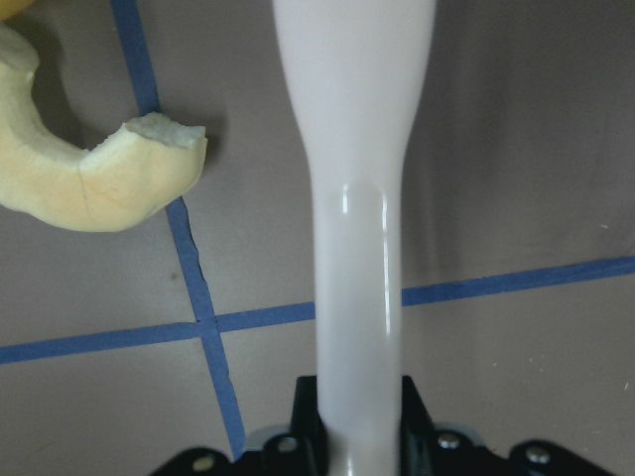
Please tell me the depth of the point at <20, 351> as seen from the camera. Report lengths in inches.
It's about 9.1 inches away.
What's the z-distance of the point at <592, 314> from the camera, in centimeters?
The camera is 22.9 centimeters from the point at <592, 314>.
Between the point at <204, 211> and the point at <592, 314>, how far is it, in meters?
approx 0.196 meters
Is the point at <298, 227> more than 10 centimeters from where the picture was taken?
yes
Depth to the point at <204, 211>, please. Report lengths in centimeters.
Estimated at 20.8 centimeters.
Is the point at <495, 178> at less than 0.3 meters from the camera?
yes
